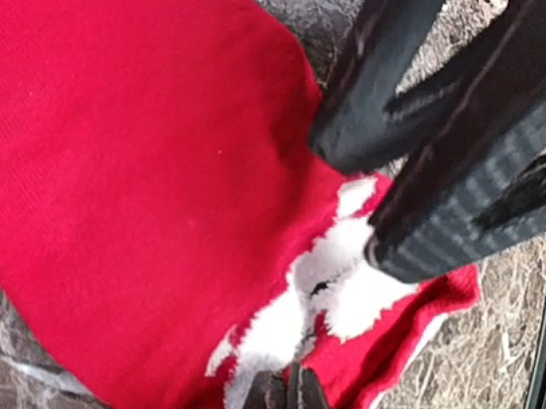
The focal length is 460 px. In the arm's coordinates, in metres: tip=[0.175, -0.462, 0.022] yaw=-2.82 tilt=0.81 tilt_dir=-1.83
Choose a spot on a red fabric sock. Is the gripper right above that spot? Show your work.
Red fabric sock: at (94, 105)
Where the gripper would land: (265, 374)
Error right in the image ≈ -0.041 m
Error up in the image ≈ 0.056 m
Image right, in the arm's axes = (cos(yaw), sin(yaw)) = (cos(-2.82), sin(-2.82)) = (-0.949, -0.316)
Image up, in the arm's axes = (-sin(yaw), cos(yaw)) = (0.316, -0.949)
Move = error right × image right + error up × image up = -0.041 × (-0.949, -0.316) + 0.056 × (0.316, -0.949) = (0.057, -0.040) m
Goal = tip + move = (0.175, -0.462) + (0.057, -0.040) = (0.232, -0.502) m
Distance to move = √(0.057² + (-0.040)²) = 0.070 m
Lined up (within 0.02 m)? 0.070 ≥ 0.02, so no
